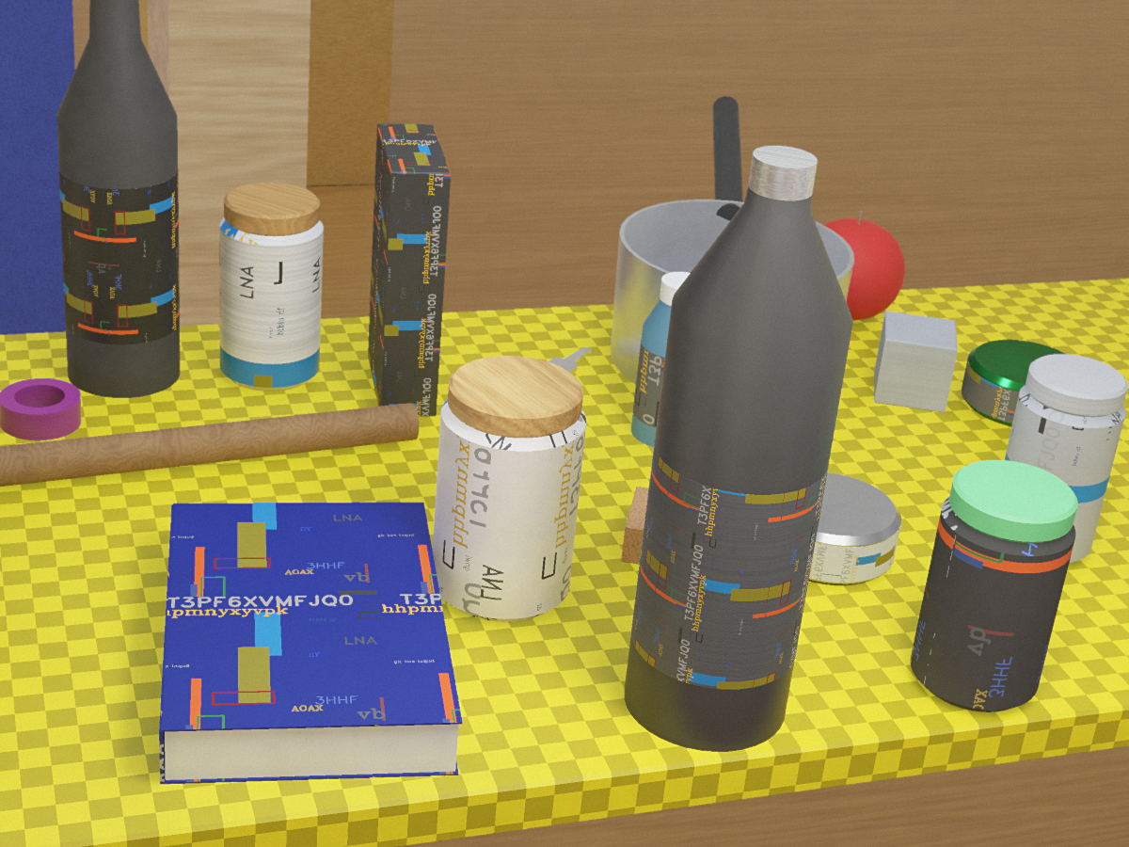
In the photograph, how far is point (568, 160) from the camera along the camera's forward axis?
3916mm

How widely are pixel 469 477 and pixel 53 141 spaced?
179.0 centimetres

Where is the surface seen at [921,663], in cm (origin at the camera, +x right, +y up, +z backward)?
(19.7, -13.3, -103.4)

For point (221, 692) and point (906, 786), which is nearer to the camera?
point (221, 692)

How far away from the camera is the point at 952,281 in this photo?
3.507 m

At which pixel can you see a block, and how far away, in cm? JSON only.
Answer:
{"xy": [915, 361], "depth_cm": 133.5}

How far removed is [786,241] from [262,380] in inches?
20.38

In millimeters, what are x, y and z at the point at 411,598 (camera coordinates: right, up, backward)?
(-83, -95, -1019)

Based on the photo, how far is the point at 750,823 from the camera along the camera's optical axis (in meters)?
2.067

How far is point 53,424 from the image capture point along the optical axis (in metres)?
1.201

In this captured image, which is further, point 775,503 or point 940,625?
point 940,625

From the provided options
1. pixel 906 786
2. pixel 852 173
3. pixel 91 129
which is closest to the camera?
pixel 91 129

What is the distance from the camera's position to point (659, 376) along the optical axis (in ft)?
4.074

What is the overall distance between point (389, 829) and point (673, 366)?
0.879 ft

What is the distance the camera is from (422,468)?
3.981ft

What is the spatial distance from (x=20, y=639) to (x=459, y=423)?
264 millimetres

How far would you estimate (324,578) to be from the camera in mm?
1029

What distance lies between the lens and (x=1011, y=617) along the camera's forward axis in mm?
991
